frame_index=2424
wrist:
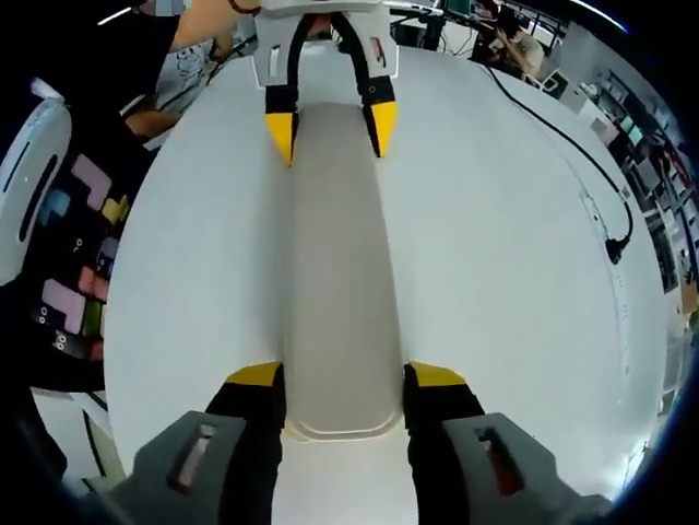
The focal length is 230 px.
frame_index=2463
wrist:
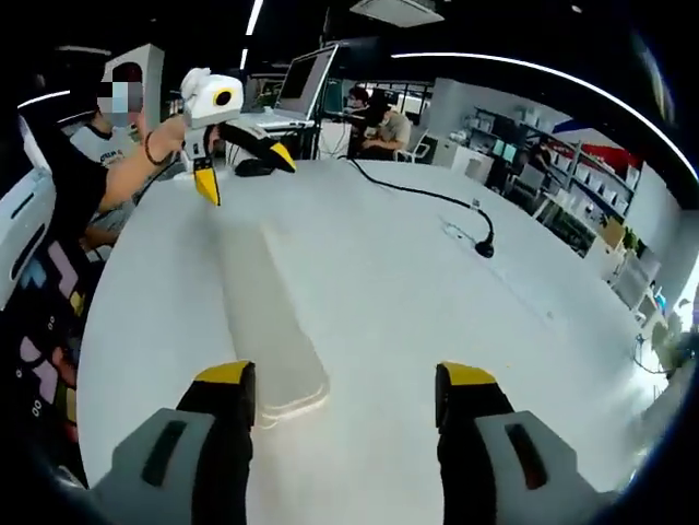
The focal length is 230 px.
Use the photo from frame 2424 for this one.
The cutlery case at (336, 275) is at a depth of 11 cm.
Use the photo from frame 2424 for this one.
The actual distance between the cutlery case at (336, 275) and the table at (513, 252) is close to 14 cm.
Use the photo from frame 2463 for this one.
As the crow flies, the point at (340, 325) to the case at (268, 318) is 7 cm.
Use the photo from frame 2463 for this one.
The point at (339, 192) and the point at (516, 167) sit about 391 cm from each other.
